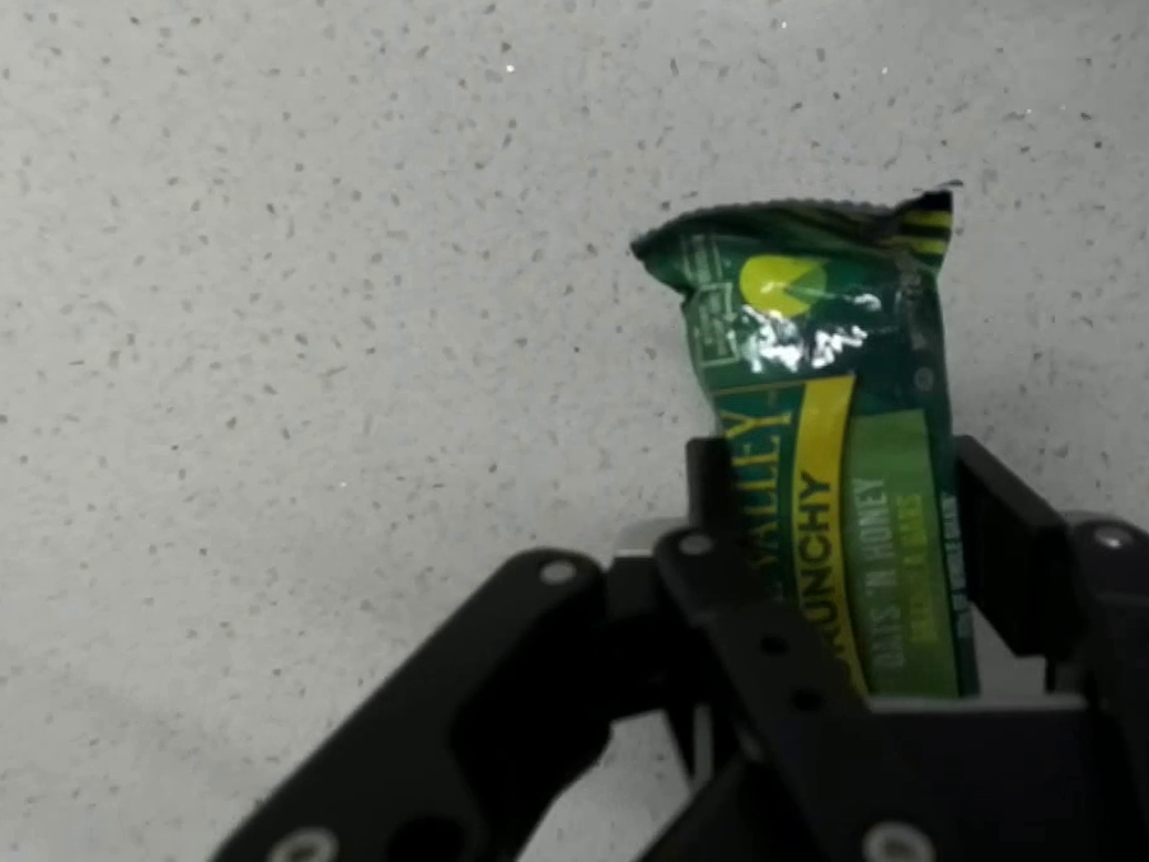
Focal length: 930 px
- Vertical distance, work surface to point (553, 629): 11.5 centimetres.
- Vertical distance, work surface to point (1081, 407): 0.0 centimetres.
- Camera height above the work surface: 21.7 centimetres.
